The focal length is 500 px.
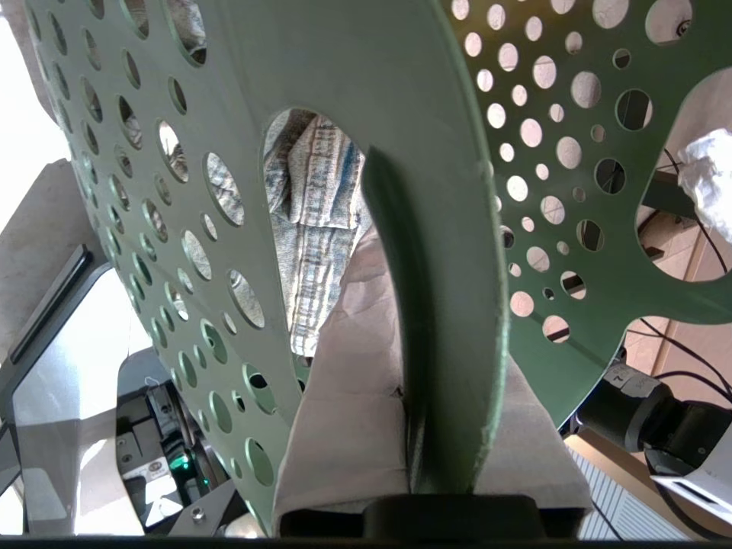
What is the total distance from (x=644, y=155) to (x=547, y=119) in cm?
4.5

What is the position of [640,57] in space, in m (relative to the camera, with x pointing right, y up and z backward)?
(0.106, 0.084, -0.193)

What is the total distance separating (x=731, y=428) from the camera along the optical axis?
0.445 m

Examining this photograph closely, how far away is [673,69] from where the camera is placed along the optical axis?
0.624 feet

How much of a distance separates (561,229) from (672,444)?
0.346m

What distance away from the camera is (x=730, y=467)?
431 mm

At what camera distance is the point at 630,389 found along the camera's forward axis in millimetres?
498

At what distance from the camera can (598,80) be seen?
20.5 cm

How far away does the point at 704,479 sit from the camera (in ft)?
1.436

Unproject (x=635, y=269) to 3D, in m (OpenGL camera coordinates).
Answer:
(0.124, 0.002, -0.230)

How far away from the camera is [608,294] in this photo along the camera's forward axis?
240 millimetres

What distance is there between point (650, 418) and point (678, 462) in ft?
0.145

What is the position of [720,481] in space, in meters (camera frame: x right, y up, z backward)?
(0.309, -0.180, -0.430)

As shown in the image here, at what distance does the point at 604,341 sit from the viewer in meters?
0.253

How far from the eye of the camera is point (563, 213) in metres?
0.238
